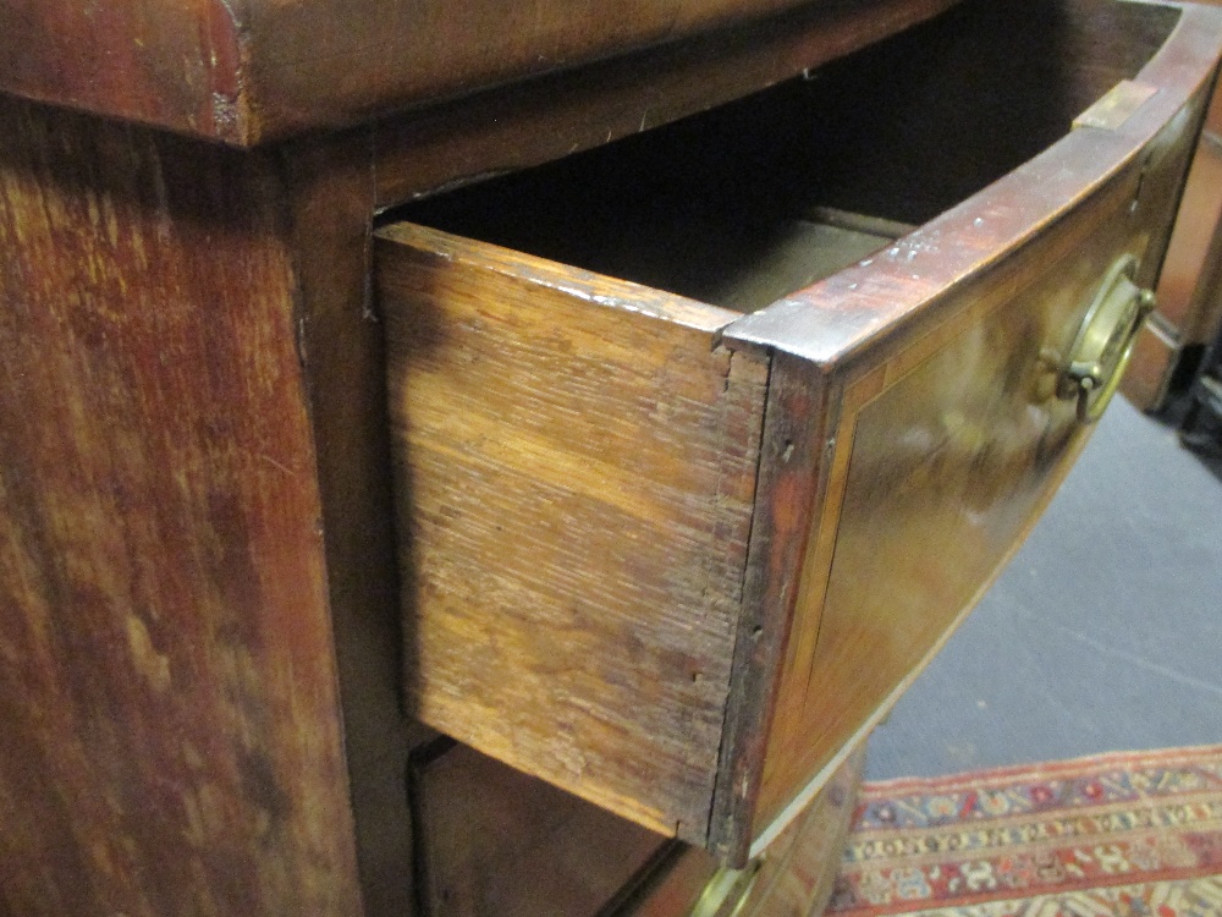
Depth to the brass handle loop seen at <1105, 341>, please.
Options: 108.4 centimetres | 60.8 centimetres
60.8 centimetres
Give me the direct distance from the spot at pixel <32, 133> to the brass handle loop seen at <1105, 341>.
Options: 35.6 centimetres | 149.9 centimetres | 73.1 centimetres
35.6 centimetres
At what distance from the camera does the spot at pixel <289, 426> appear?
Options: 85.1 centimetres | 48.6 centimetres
48.6 centimetres
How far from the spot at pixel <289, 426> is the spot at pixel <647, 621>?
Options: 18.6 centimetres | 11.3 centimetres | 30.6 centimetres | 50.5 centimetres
11.3 centimetres
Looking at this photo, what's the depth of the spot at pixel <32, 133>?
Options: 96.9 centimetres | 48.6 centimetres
48.6 centimetres
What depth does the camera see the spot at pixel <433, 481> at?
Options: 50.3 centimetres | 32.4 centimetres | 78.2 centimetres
50.3 centimetres
